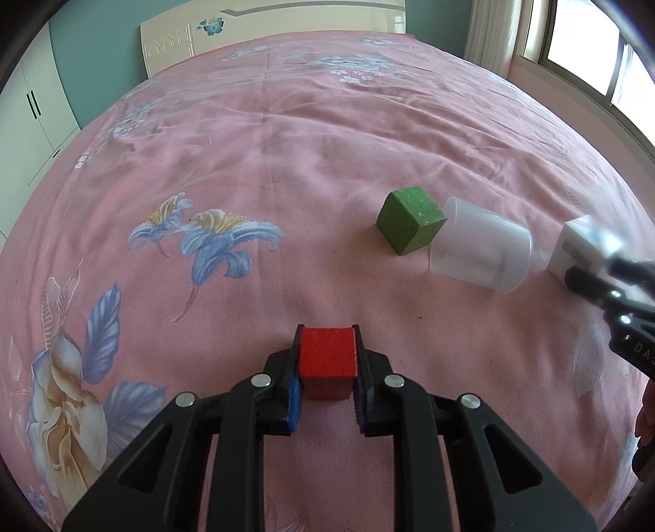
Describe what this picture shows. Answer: A black gripper holds a red block above a pink floral bedspread, with a green block, a translucent cup and a whitish block lying further back and another black gripper at the right edge.
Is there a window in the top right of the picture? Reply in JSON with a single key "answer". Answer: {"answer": "yes"}
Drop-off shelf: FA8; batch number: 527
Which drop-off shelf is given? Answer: FA8
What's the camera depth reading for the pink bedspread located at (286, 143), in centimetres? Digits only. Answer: 21.8
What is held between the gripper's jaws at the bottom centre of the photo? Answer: A red block
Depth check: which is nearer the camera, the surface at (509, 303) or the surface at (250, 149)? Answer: surface at (509, 303)
